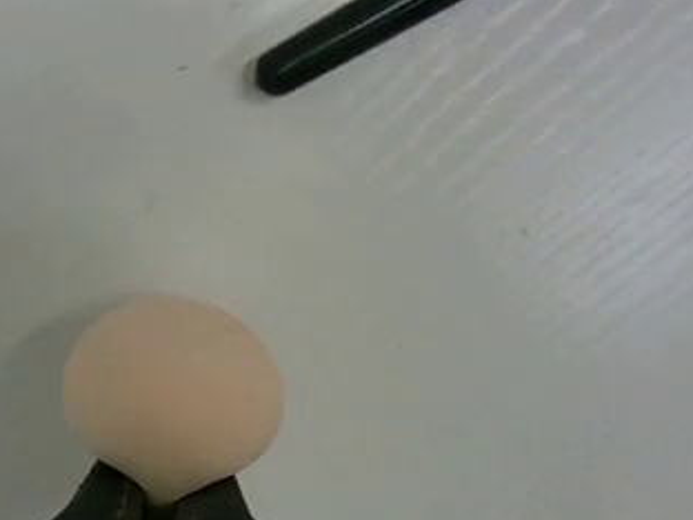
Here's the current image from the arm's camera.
Under 0.4 meters from the camera, the point at (x=651, y=287)? True or false?

True.

How far away from the viewer does the peach egg-shaped sponge at (x=169, y=385) sit? Answer in metres. Round it.

0.11 meters.

Compute the depth of the point at (x=585, y=123) in camera coordinates. Answer in metres. Round it.

0.18 meters.

I'd like to know which is nearer the camera: the point at (x=485, y=334) or the point at (x=12, y=23).

The point at (x=12, y=23).

From this vantage point, how far off is the point at (x=372, y=216)? Answer in metres. Round it.

0.17 meters.

